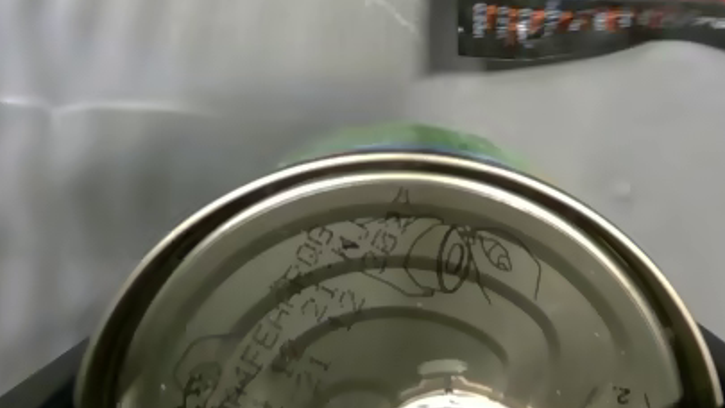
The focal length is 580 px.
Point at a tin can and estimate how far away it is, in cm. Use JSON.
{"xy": [401, 312], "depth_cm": 6.7}
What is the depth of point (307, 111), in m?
0.14
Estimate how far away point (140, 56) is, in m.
0.13
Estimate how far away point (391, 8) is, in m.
0.14
